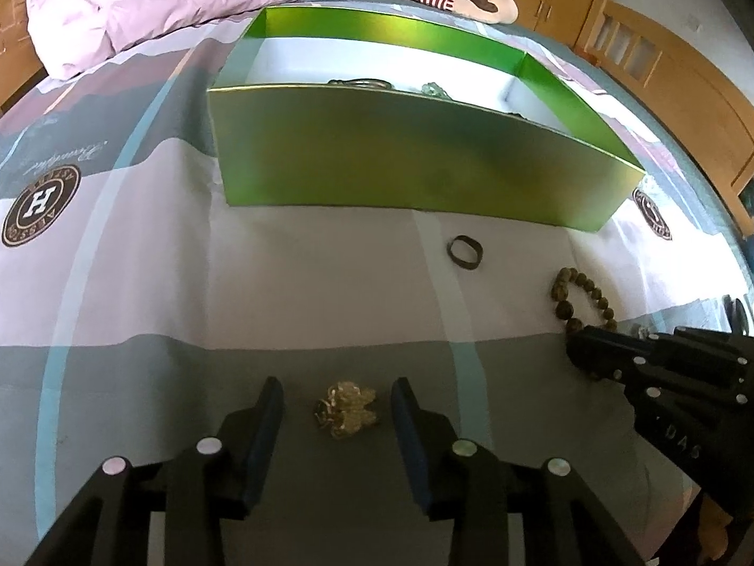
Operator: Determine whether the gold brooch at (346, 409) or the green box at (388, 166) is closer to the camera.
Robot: The gold brooch
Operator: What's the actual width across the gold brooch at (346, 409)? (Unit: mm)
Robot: About 22 millimetres
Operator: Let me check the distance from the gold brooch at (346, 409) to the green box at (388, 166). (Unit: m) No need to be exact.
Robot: About 0.11 metres
